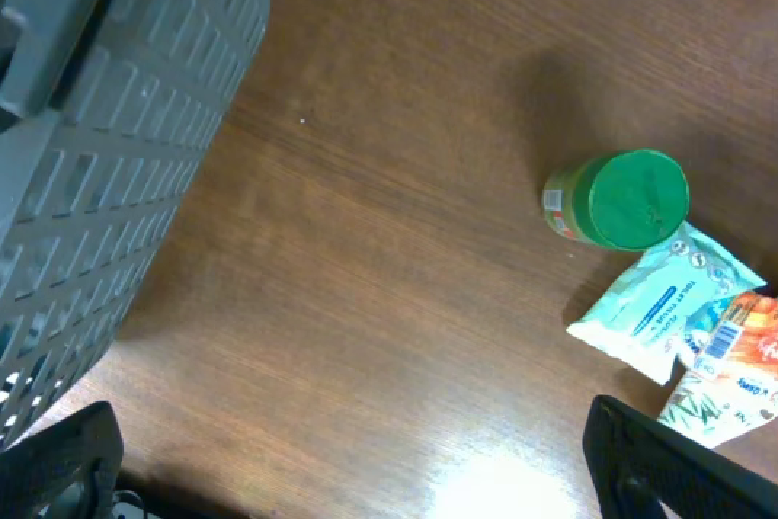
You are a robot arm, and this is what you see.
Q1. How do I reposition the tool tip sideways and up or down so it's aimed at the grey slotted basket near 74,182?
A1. To aim the arm at the grey slotted basket near 74,182, jog it 4.1 inches to the left and 0.8 inches up.

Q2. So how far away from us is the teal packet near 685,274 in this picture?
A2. The teal packet near 685,274 appears at a camera distance of 13.6 inches.

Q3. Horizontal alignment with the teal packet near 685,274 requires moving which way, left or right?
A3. The side of the gripper that the teal packet near 685,274 is on is the right.

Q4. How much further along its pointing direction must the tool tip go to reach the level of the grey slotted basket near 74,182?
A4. Ignoring sideways offset, the grey slotted basket near 74,182 is ahead of the fingertips along the tool axis by 3.9 inches.

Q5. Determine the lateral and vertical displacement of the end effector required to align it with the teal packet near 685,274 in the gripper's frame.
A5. To center the teal packet near 685,274 on the tool axis, the gripper moves 9.6 inches to the right and 3.6 inches down.

